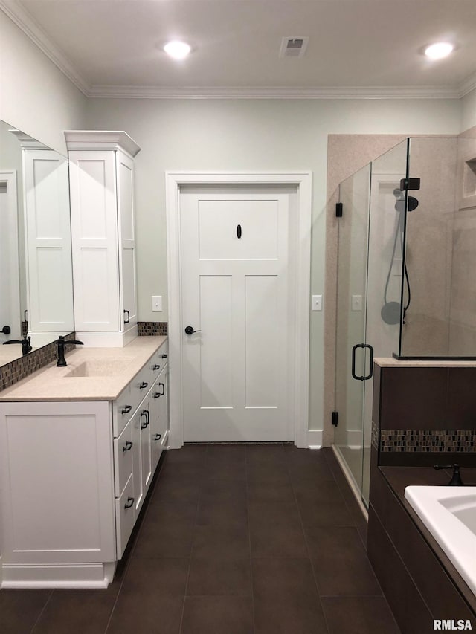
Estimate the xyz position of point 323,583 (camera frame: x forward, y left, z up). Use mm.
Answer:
(2297, -396, -1229)

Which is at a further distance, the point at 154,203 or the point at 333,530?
the point at 154,203

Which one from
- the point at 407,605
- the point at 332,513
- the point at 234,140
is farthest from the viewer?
the point at 234,140

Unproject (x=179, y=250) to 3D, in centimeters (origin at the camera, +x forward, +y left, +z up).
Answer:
(376, 44, 50)

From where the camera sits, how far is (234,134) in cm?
365

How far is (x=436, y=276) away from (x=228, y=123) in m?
2.00

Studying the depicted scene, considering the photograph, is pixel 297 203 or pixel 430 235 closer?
pixel 430 235

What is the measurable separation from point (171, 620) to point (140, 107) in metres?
3.21

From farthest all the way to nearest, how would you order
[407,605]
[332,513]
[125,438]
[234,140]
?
[234,140] > [332,513] > [125,438] > [407,605]

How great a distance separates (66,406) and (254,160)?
2312 mm

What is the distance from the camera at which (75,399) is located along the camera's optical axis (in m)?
2.20

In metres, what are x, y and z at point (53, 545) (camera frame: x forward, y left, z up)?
(2.27, 0.84, -1.04)

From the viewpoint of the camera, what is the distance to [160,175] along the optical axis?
3684mm

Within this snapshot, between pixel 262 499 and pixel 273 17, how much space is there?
2702 millimetres

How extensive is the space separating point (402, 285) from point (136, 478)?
1715 millimetres

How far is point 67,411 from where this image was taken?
2.21 meters

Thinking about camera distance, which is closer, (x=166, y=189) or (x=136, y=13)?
(x=136, y=13)

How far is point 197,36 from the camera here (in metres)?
2.73

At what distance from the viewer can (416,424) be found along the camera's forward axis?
2330 mm

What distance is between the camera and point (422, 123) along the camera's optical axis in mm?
3643

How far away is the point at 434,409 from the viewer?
91.4 inches

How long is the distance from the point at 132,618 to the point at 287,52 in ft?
9.91

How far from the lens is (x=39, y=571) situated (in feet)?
7.49
